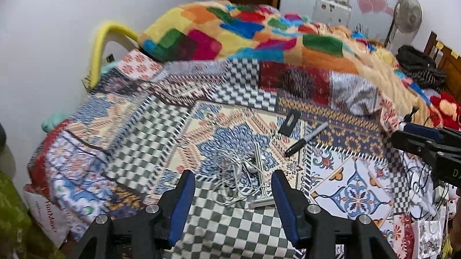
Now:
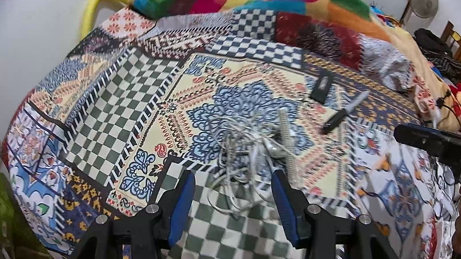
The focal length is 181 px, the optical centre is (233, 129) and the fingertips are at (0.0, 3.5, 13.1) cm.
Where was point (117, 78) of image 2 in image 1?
[142, 119]
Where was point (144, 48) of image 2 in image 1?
[160, 96]
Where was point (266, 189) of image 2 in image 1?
[246, 191]
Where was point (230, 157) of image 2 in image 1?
[224, 172]
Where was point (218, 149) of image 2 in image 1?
[217, 168]
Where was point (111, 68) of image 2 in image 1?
[138, 111]
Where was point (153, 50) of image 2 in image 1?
[167, 97]
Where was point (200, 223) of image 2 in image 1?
[207, 211]
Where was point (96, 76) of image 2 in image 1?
[126, 116]
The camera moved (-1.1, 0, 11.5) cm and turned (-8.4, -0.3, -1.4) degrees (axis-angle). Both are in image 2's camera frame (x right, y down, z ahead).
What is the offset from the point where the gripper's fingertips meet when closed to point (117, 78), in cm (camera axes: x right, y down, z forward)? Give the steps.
Match in image 1: (142, 119)
Lens distortion: too large to triangulate
Depth by eye ~ 22.2 cm
Right of the camera ~ -17.5 cm
Down from the camera ~ -7.6 cm
Offset = (right, down, depth) - fingertips = (-17.5, -7.6, 22.2) - (0.0, 3.5, 13.1) = (-17.5, -11.1, 9.1) cm
Between the fingers? no
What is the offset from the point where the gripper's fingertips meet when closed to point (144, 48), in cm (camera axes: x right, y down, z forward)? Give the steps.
Match in image 1: (160, 96)
Lens distortion: too large to triangulate
Depth by eye ~ 25.8 cm
Right of the camera ~ -15.2 cm
Down from the camera ~ -13.7 cm
Offset = (right, down, depth) - fingertips = (-15.2, -13.7, 25.8) - (0.0, 3.5, 13.1) = (-15.2, -17.2, 12.7) cm
Between the fingers? no
